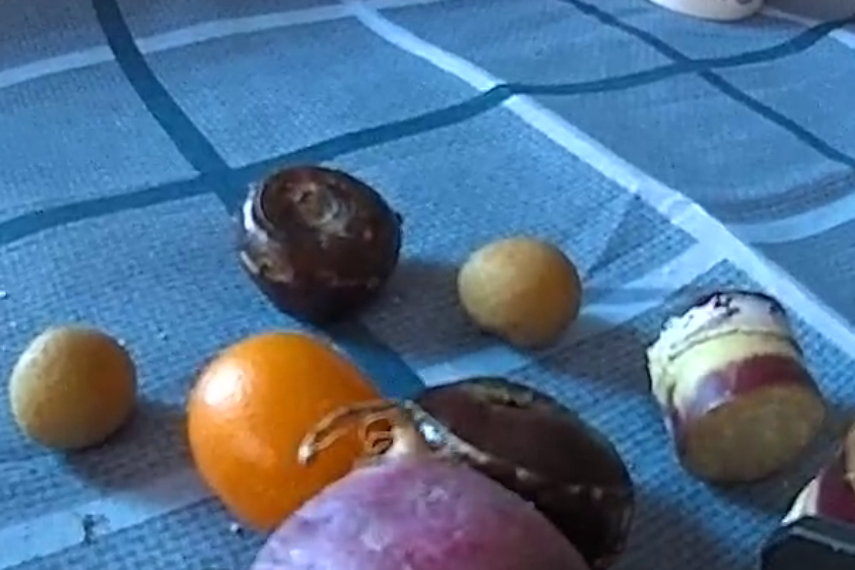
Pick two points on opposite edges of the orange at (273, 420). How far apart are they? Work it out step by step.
Actual size ≈ 3.5 cm
Edge pixels: (201, 475), (350, 362)
Size in pixels = √((350 − 201)² + (475 − 362)²) = 187 px
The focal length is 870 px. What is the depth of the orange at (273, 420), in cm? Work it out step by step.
Depth = focal length × actual size / size in pixels = 870 × 3.5 / 187 = 16.3 cm
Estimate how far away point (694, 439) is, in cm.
16.6
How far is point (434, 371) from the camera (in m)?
0.198
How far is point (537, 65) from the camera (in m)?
0.323
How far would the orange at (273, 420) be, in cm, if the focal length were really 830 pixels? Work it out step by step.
Depth = focal length × actual size / size in pixels = 830 × 3.5 / 187 = 15.5 cm
